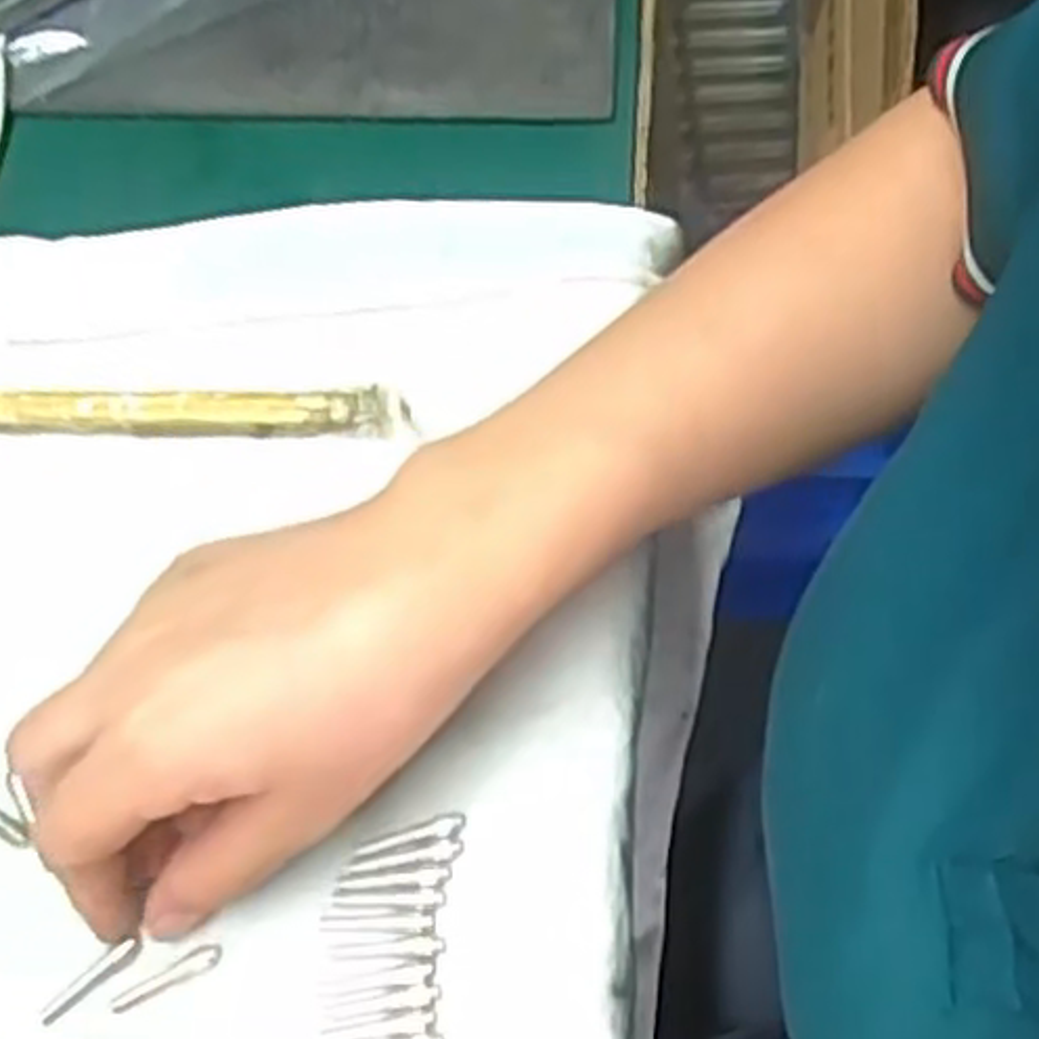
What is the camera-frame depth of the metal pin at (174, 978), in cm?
35.2
